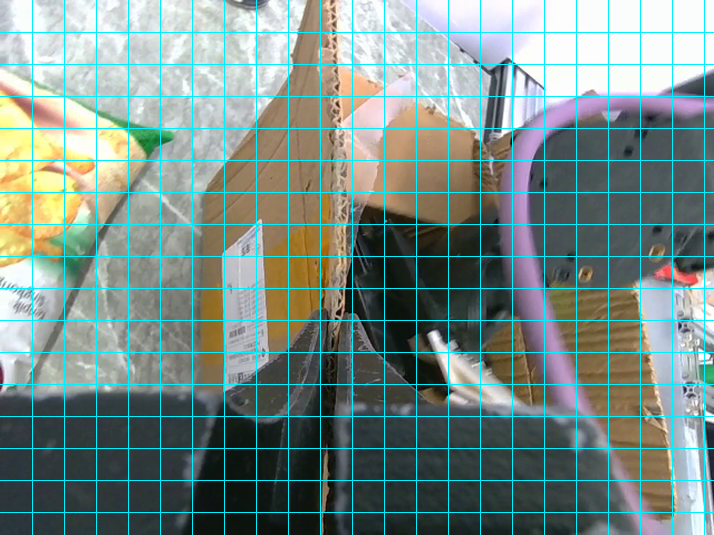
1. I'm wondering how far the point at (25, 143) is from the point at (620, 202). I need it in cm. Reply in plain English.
29.0 cm
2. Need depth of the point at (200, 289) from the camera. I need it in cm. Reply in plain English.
It's roughly 35.4 cm from the lens.
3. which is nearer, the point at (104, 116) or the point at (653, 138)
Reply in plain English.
Going with the point at (653, 138).
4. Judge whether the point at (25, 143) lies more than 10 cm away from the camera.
yes
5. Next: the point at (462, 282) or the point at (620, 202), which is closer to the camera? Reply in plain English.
It's the point at (620, 202).
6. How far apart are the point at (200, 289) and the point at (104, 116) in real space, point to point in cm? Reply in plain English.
Roughly 14.2 cm.
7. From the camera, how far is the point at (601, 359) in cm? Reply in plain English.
Looks like 25.6 cm.
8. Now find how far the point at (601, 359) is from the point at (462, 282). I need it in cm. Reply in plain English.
Best guess: 10.7 cm.
